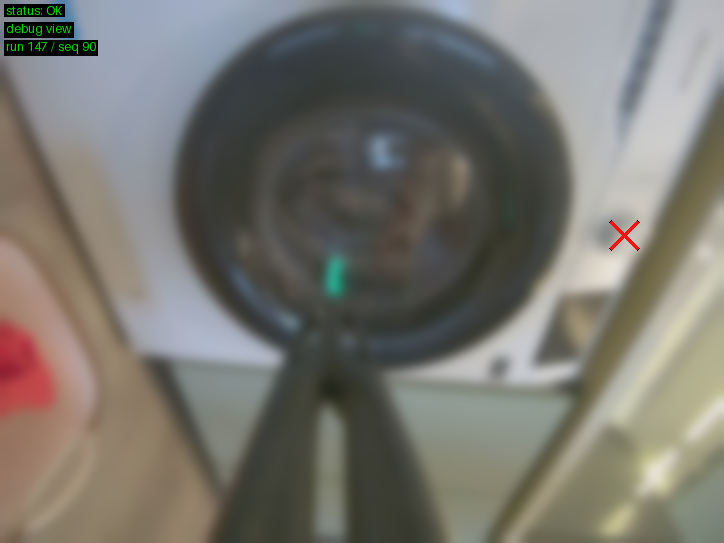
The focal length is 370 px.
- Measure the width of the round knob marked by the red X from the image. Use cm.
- 5.1 centimetres
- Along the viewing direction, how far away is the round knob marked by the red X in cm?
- 42.3 centimetres
